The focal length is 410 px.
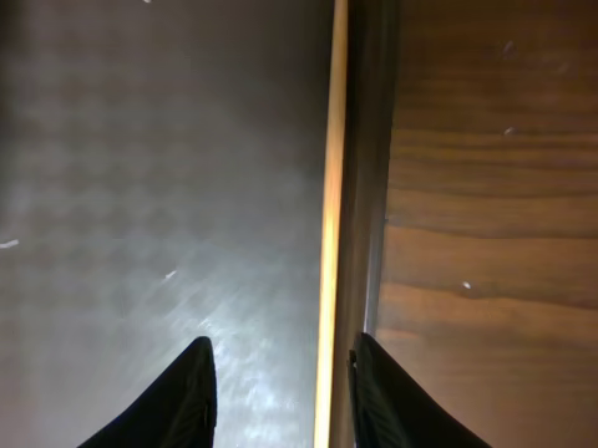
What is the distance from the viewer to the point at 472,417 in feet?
0.608

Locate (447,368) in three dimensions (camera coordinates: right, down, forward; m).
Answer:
(0.065, 0.064, 0.181)

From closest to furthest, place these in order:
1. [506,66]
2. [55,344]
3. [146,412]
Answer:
[146,412] < [506,66] < [55,344]

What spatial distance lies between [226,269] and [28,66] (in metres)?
0.115

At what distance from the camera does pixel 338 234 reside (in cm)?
16.8

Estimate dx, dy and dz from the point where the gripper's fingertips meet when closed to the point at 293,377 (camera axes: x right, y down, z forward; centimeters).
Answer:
(0.3, 3.4, 8.5)

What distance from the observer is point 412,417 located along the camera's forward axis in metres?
0.060

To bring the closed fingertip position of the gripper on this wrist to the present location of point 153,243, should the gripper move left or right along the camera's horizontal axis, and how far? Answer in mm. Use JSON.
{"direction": "left", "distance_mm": 56}

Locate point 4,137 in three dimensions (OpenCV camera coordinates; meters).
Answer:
(-0.124, -0.036, 0.161)

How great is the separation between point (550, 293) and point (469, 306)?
0.109 ft

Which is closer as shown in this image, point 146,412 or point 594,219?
point 146,412

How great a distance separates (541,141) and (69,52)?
19.0 centimetres

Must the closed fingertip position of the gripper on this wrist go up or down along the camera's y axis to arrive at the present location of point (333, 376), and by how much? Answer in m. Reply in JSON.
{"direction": "down", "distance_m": 0.033}

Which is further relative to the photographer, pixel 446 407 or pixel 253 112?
pixel 446 407

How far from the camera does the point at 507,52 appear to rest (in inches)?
6.14

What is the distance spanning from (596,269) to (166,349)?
185 millimetres

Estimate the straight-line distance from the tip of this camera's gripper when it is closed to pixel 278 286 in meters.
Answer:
0.078

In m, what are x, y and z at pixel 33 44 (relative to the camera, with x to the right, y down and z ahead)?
(-0.107, -0.072, 0.154)

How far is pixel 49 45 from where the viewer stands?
6.08 inches

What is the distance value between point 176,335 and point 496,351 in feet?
0.459

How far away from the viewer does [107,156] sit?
0.533 feet

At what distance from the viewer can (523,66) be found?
15.7 centimetres

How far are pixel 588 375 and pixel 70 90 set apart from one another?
9.82 inches

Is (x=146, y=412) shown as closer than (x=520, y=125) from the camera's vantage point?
Yes

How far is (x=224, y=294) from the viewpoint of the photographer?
6.81 inches

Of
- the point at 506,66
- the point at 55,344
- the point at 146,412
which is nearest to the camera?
the point at 146,412

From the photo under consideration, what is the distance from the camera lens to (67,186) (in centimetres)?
16.5
